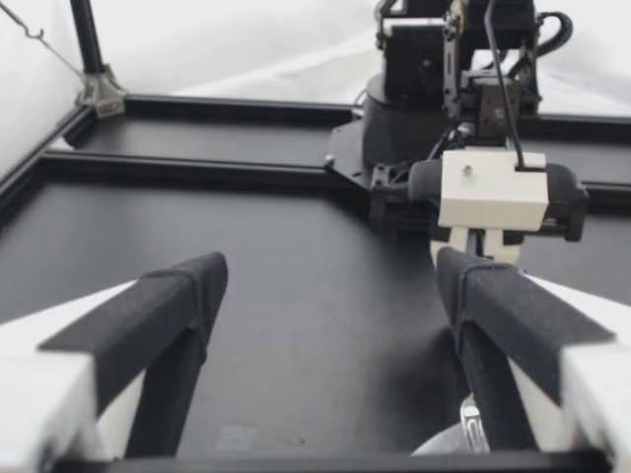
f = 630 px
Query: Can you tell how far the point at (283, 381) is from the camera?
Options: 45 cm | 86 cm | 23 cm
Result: 45 cm
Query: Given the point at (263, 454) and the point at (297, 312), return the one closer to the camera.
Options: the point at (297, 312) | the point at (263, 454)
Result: the point at (263, 454)
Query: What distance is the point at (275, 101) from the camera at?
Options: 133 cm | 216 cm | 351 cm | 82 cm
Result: 82 cm
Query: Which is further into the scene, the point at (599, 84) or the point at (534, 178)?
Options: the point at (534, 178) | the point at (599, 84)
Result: the point at (599, 84)
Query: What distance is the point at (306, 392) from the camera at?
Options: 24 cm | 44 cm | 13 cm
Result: 44 cm
